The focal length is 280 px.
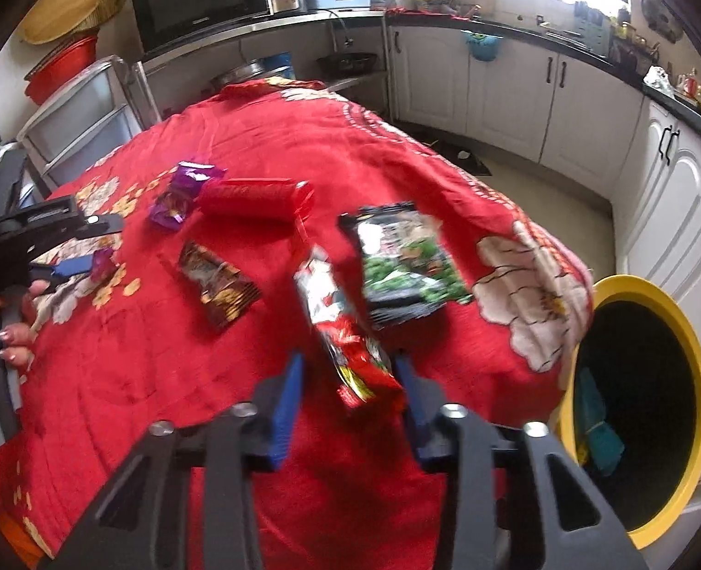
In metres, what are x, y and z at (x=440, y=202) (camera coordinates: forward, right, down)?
(0.179, 0.061, -0.056)

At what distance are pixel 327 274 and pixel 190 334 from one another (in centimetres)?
8.8

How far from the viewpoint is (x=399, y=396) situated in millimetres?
97

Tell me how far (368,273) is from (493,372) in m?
0.075

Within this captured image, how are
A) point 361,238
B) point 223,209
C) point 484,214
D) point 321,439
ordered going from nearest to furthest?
point 321,439 → point 361,238 → point 484,214 → point 223,209

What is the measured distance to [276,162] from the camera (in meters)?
0.239

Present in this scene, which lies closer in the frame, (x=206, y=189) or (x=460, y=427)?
(x=460, y=427)

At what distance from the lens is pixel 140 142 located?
40.5cm

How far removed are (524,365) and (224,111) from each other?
571 mm

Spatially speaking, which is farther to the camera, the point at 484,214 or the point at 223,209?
the point at 223,209

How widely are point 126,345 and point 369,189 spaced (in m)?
0.208

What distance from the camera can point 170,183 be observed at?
20.2 centimetres

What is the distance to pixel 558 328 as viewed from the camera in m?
0.121

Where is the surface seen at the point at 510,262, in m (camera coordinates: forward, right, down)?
(0.143, 0.092, -0.013)

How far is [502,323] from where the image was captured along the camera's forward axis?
0.132 m

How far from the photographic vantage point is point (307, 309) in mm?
115

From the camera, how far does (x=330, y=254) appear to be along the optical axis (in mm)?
163

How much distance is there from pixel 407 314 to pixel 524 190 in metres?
1.313

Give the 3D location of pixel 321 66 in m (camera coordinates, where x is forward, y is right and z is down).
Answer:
(1.135, -0.149, -1.130)

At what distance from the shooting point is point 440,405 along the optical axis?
82 millimetres

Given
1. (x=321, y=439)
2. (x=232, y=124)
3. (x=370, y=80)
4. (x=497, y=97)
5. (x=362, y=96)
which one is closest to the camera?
(x=321, y=439)

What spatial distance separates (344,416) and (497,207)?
0.155 m

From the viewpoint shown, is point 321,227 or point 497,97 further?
point 497,97
